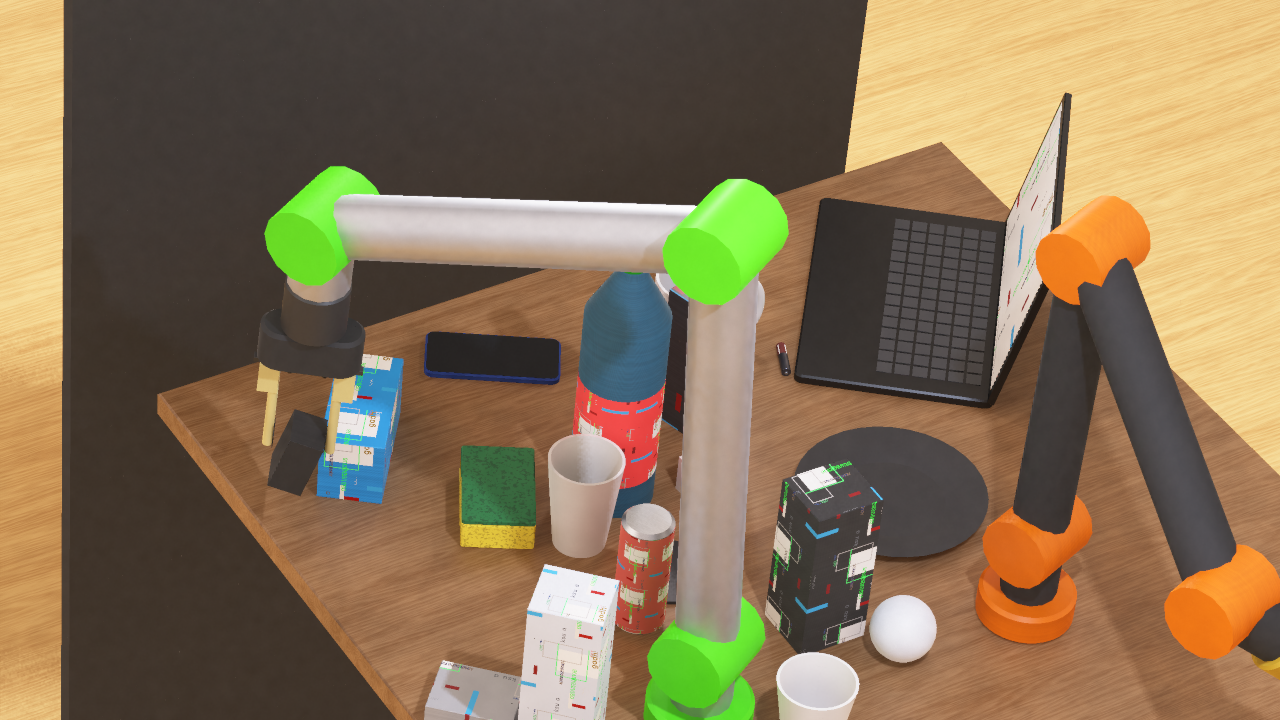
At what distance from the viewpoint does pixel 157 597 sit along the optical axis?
546.6 centimetres

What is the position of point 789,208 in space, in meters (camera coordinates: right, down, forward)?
(0.164, -0.166, 5.320)

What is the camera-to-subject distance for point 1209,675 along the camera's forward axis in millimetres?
4800

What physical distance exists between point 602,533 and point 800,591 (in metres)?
0.230

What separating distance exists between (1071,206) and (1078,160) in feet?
0.361

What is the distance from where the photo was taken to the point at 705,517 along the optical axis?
14.729 ft

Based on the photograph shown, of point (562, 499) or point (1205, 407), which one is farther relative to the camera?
point (1205, 407)

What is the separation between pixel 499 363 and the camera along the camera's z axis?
5066 mm

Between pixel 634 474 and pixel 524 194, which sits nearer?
pixel 634 474

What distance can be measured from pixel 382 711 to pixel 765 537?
102.9cm

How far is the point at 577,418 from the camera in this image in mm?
4859

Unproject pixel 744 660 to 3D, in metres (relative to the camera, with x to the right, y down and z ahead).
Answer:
(0.100, 0.286, 4.616)

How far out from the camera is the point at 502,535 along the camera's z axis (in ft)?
15.899

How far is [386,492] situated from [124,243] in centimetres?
43.1

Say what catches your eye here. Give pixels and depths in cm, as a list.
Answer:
- box (364, 434): 486.1 cm
- plate (911, 486): 497.5 cm

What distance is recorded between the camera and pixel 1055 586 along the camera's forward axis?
4.805 metres

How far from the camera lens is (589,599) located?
4506mm

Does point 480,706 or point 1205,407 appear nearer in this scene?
point 480,706
